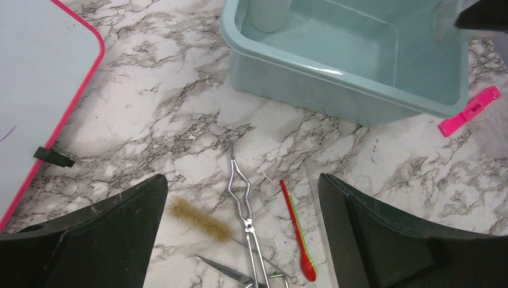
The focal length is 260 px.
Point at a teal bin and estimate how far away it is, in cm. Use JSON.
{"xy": [351, 62], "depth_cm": 44.4}
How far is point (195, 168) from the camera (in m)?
0.355
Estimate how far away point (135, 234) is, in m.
0.108
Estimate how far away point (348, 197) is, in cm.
10.5
